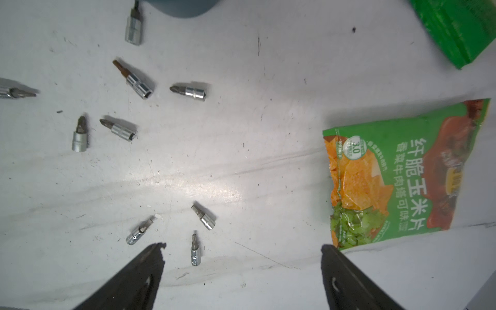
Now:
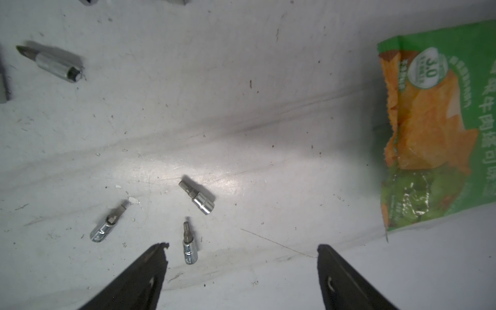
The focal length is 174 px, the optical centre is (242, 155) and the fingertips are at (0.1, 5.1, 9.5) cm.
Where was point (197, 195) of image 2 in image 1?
[204, 216]
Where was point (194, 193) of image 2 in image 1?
[201, 214]
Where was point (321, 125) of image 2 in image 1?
[292, 172]
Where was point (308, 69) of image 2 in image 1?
[282, 137]
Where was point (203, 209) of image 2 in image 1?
[207, 226]
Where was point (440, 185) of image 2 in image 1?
[367, 221]
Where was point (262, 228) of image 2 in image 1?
[249, 242]
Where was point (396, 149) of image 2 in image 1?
[340, 194]
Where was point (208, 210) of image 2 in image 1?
[211, 227]
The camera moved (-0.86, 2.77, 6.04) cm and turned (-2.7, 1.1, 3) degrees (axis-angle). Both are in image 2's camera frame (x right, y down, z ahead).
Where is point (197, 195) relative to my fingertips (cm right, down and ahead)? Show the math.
Same point in image 1: (204, 216)
Lens distortion: small, but non-square pixels can throw off triangulation
Depth ≈ 13.8 cm
Right of the camera ≈ -3.6 cm
Down from the camera ≈ 3.0 cm
From the fingertips = (right, down, depth) - fingertips = (-3.6, 3.0, 13.8) - (0.1, 5.1, 9.5) = (-3.7, -2.1, 4.3) cm
Between the fingers? no
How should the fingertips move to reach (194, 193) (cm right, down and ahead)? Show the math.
Same point in image 1: (201, 214)
Lens distortion: small, but non-square pixels can throw off triangulation
Depth ≈ 13.8 cm
Right of the camera ≈ -3.9 cm
Down from the camera ≈ 2.8 cm
From the fingertips = (right, down, depth) - fingertips = (-3.9, 2.8, 13.8) - (0.1, 5.1, 9.5) = (-4.0, -2.3, 4.3) cm
Between the fingers? no
